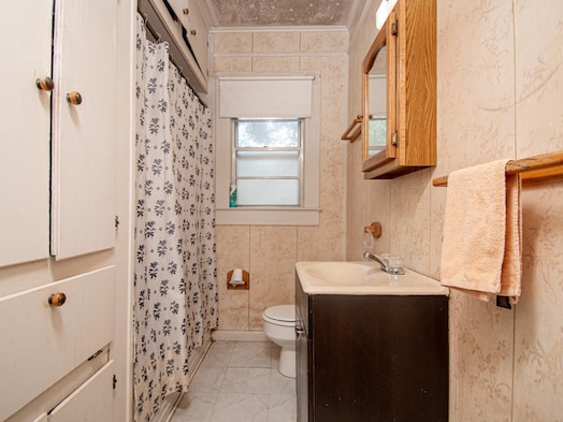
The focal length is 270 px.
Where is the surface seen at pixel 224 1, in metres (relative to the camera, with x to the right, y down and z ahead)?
(-0.43, -1.55, 2.00)

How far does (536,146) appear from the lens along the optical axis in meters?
0.61

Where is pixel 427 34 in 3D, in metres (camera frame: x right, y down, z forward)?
(0.52, -0.63, 1.00)

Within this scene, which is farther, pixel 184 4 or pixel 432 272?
pixel 184 4

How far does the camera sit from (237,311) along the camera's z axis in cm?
230

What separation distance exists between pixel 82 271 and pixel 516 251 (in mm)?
1060

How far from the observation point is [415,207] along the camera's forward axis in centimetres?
115

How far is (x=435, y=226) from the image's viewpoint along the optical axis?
1.00 m

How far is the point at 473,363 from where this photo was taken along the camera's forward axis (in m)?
0.77

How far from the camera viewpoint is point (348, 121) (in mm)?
2320

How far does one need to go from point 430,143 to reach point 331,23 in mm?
1851

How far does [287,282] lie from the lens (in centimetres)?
229

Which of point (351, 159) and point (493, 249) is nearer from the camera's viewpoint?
point (493, 249)

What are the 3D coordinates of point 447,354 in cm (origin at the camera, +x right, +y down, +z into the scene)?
(52, 46, 86)

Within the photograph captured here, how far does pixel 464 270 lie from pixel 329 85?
82.8 inches

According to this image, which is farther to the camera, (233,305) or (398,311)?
(233,305)

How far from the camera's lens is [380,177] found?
1343 millimetres

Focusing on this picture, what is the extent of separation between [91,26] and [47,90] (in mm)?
305

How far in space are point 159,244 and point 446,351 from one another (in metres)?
1.23

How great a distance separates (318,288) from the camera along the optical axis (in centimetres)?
87

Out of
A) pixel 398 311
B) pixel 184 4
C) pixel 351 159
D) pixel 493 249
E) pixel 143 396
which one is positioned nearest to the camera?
pixel 493 249

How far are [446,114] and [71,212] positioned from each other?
1175 mm

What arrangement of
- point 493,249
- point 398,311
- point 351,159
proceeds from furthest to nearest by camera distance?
point 351,159 → point 398,311 → point 493,249
